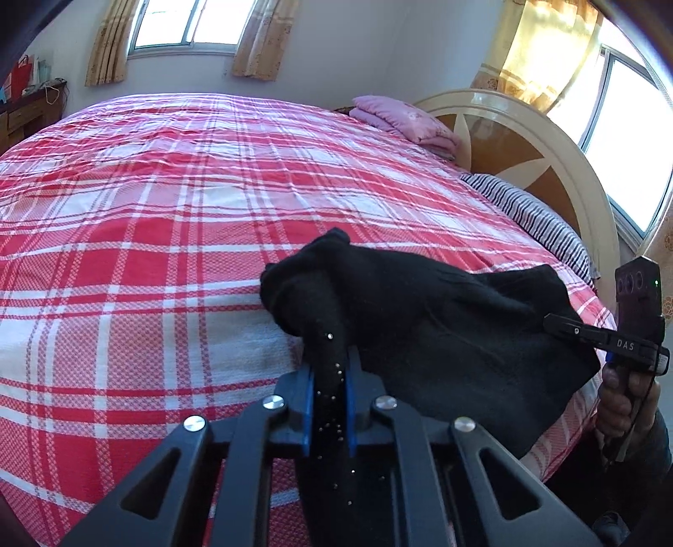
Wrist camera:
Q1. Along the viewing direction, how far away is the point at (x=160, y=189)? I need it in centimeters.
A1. 20.4 cm

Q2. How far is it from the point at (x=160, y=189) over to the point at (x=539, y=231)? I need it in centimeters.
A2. 95.2 cm

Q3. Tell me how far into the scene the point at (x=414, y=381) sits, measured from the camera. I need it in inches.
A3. 5.3 in

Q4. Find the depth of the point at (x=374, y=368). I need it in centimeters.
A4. 13.5 cm

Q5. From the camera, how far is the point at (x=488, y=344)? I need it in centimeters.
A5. 16.4 cm

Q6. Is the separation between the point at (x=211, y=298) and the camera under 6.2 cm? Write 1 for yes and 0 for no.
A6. 0

